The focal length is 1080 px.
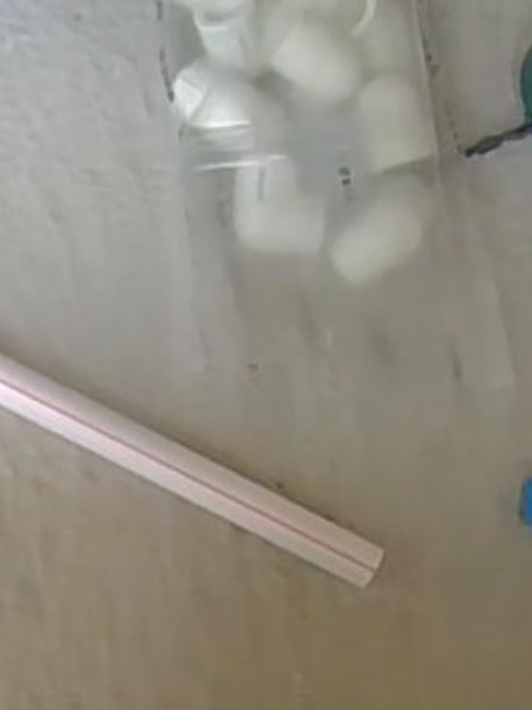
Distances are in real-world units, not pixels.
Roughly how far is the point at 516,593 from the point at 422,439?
0.082 metres

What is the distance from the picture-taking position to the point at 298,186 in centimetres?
50.1

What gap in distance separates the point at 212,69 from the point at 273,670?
27.6 centimetres

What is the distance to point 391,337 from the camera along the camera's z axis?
19.70 inches

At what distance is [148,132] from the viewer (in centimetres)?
52.7

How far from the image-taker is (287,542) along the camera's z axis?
1.561 feet

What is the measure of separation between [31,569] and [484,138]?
11.69 inches

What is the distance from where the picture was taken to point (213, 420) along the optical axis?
497mm

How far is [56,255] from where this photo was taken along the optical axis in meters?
0.510

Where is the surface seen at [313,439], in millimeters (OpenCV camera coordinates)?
(22, 40, 499)

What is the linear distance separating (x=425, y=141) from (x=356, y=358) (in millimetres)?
102

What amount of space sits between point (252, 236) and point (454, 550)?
6.71 inches

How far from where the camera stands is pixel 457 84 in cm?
55.1

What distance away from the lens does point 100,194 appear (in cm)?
51.9

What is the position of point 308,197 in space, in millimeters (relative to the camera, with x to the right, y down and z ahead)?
(19, -71, 500)

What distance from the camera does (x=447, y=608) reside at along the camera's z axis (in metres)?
0.484

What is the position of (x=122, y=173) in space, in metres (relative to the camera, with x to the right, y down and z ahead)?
(-0.069, -0.086, 0.522)

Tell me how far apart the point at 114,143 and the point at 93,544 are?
0.631ft
